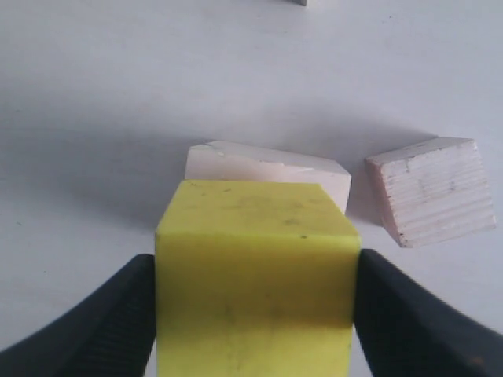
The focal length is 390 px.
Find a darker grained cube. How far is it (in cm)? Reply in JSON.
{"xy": [431, 191], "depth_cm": 20.8}
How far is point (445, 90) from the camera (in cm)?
24.7
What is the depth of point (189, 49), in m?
0.263
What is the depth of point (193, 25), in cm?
26.0
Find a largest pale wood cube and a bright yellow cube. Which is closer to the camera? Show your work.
Largest pale wood cube: at (268, 174), depth ≈ 18.7 cm
Bright yellow cube: at (256, 236), depth ≈ 10.5 cm
Compare the depths: 10.5 < 18.7
Answer: bright yellow cube
